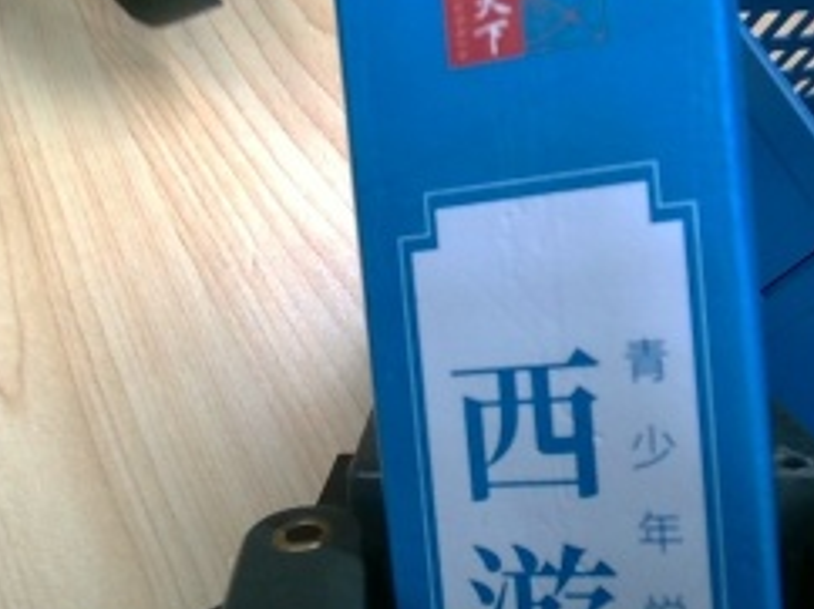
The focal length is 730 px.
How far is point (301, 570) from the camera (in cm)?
7.0
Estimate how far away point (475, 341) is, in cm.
6.8
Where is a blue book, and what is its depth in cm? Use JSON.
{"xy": [546, 99], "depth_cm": 6.4}
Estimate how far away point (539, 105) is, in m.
0.064
